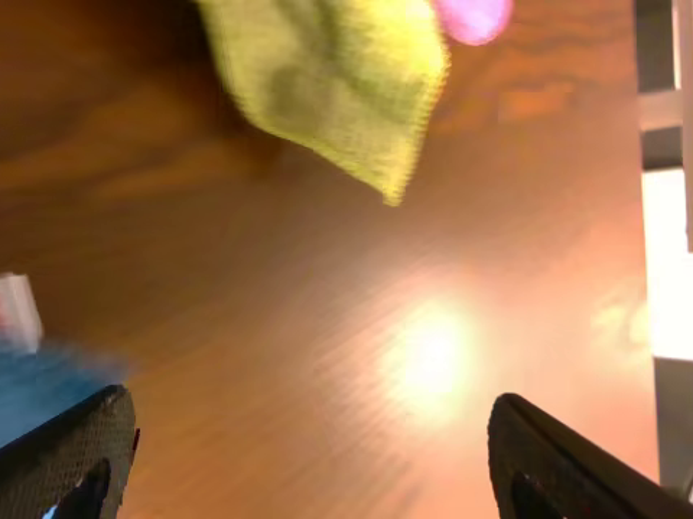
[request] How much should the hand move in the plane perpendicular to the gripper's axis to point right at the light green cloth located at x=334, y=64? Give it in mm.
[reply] right 8 millimeters and up 65 millimeters
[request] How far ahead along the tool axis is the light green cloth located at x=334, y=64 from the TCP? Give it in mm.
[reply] 92 millimeters
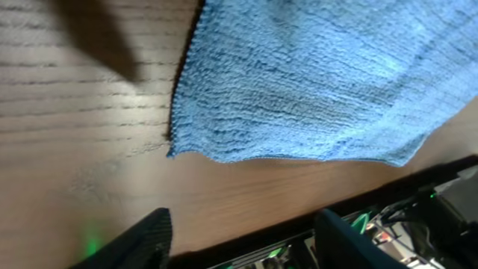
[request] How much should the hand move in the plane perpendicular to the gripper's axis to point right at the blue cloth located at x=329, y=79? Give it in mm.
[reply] right 54 millimeters and up 38 millimeters
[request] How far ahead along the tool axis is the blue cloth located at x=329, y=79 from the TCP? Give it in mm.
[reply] 75 millimeters
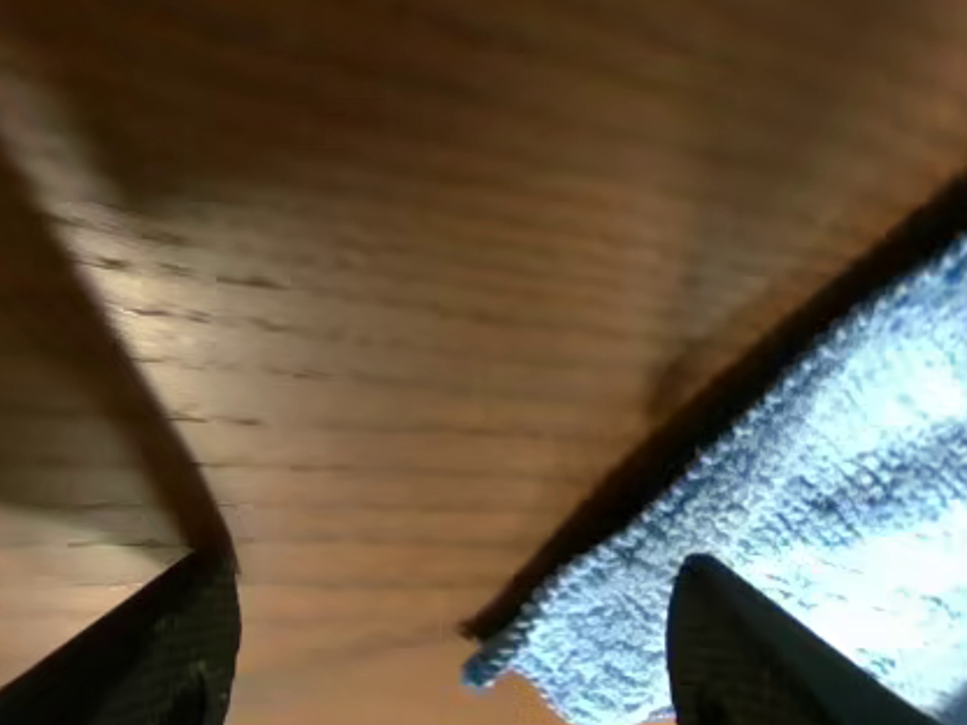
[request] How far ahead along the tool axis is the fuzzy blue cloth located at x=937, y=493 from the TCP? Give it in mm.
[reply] 43 millimeters
